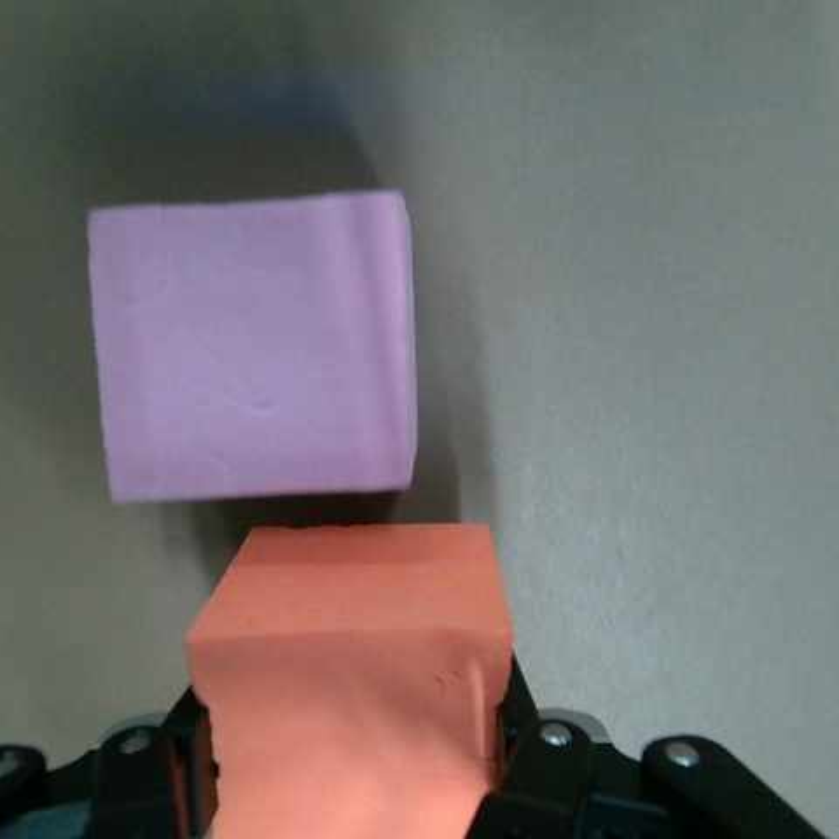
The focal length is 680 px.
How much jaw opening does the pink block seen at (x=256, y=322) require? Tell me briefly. Roughly 6.5 cm.
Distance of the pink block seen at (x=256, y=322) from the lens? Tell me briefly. 13.8 cm, roughly.
